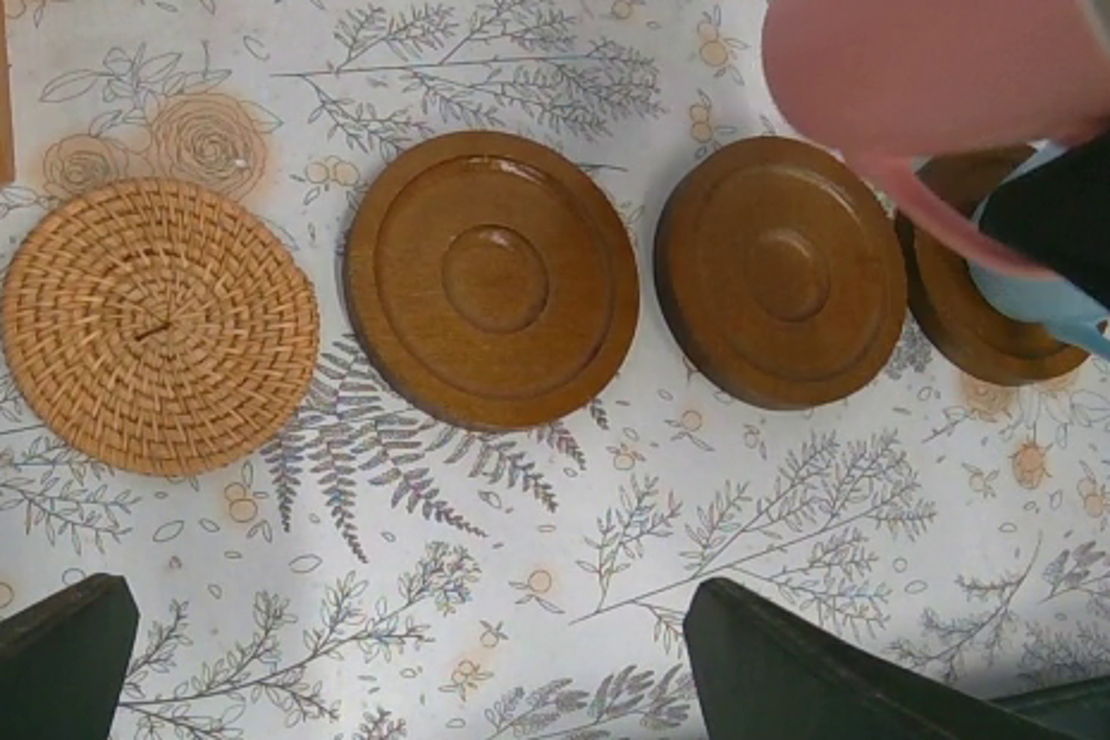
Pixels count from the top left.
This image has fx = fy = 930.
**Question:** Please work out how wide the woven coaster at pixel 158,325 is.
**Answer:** 9.9 cm.

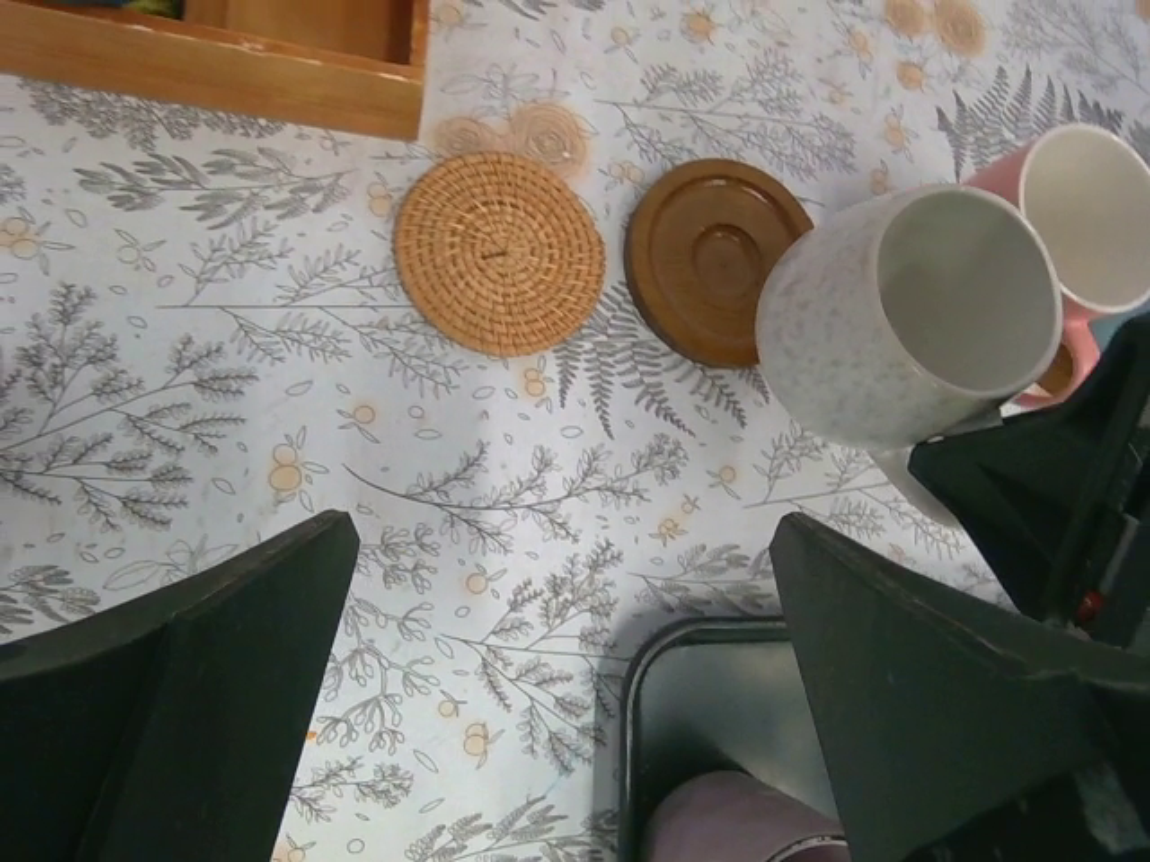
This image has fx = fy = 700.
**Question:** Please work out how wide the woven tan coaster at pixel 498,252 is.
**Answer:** 10.0 cm.

